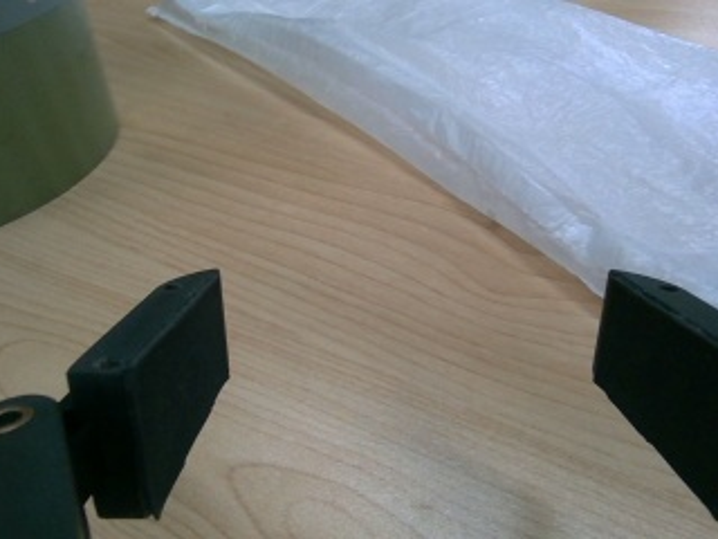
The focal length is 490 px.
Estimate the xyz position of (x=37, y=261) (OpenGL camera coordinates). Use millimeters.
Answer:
(-130, 3, -199)

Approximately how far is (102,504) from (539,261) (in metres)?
0.158

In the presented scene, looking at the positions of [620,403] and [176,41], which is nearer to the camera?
[620,403]

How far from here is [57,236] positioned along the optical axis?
20.9 centimetres

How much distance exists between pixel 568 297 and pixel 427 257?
52 mm

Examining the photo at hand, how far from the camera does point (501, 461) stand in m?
0.129

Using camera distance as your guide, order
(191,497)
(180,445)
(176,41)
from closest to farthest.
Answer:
(180,445)
(191,497)
(176,41)

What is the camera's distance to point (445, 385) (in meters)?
0.147

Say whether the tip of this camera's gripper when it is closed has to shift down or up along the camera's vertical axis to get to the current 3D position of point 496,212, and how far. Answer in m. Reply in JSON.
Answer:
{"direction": "up", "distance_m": 0.030}

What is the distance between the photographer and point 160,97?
30.4 centimetres

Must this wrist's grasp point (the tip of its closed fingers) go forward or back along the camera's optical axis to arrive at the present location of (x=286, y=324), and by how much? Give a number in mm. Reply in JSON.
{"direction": "forward", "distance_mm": 55}

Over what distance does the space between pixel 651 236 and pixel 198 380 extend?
17.1 centimetres

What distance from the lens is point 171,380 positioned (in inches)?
2.98

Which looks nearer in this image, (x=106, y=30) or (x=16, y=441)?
(x=16, y=441)

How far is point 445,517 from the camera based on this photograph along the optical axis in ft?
0.392

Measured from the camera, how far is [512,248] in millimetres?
188

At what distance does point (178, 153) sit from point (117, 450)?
21.4 cm

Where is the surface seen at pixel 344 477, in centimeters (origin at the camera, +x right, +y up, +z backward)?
(-0.4, -5.5, -12.8)

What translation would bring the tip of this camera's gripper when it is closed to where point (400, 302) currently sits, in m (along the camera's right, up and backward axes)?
(0.004, -0.005, -0.059)

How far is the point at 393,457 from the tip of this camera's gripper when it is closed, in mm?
48

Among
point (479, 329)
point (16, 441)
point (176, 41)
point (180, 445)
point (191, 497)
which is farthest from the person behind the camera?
point (176, 41)

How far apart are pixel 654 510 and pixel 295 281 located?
12.8cm

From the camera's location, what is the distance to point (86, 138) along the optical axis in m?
0.235

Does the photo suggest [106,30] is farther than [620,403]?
Yes

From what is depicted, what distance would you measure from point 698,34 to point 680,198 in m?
0.215

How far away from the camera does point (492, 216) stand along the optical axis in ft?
0.662

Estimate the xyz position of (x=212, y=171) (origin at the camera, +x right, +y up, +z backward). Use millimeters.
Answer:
(-71, 48, -239)
